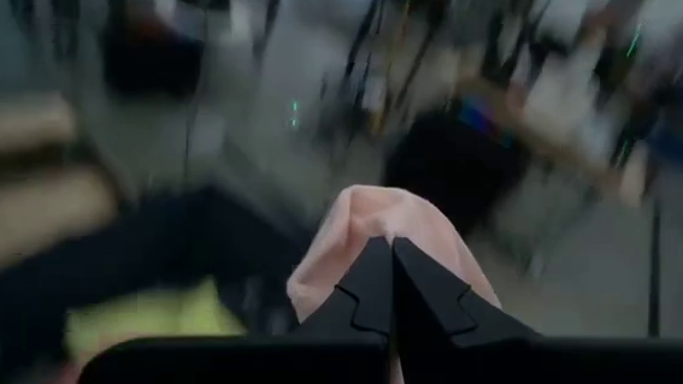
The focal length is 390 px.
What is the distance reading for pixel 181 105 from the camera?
2.187 metres

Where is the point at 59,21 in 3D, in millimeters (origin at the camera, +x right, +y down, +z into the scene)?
(-1519, -922, 2097)

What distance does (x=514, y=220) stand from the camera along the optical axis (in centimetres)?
247.1

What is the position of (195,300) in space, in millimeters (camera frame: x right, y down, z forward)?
(-144, 107, 389)

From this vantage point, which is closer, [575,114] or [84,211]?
[84,211]

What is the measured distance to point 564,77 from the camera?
6.196 ft

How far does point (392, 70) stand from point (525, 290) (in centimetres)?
166.9

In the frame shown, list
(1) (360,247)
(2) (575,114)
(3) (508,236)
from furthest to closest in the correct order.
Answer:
(3) (508,236), (2) (575,114), (1) (360,247)

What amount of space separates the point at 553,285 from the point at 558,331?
0.335m

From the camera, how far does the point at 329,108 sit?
8.917ft

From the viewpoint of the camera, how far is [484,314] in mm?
63

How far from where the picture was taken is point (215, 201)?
39.0 cm

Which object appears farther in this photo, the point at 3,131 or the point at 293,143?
the point at 293,143

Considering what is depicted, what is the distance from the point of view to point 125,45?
5.989 ft

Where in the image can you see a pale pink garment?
[378, 226]

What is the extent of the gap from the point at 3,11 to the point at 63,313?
8.945ft

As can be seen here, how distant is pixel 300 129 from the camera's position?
95.08 inches

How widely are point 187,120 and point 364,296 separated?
223.7 cm
